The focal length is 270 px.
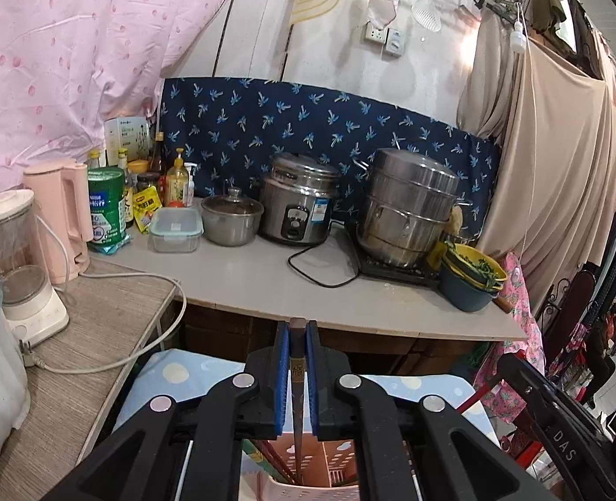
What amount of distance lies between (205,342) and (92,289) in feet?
1.29

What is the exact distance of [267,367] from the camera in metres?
0.09

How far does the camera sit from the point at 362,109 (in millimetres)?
895

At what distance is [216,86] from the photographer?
2.758 feet

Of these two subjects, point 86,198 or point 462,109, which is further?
point 462,109

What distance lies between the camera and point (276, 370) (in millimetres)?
86

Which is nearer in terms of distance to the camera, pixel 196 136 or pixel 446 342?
pixel 446 342

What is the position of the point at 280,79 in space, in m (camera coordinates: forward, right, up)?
(0.934, -0.103, 0.692)

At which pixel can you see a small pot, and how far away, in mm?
(233, 218), 719 mm

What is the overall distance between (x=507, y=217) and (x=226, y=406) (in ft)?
4.09

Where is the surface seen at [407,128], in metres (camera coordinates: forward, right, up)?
(0.926, 0.388, 0.472)

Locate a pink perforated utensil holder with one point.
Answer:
(309,493)

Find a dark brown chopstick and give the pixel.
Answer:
(297, 394)

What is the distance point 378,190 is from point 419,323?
37.4 cm

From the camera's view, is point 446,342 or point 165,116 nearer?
point 446,342

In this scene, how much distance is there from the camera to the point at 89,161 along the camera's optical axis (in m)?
0.57

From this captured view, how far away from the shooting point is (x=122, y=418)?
27.7 centimetres

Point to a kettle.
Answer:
(63, 218)

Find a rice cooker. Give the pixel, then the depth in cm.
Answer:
(298, 204), 76.8 cm

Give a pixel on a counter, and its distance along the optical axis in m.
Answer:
(243,275), 0.649 m

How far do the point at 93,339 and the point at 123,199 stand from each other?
1.287 ft

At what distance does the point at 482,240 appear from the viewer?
0.99 m

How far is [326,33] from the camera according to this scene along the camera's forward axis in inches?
33.37
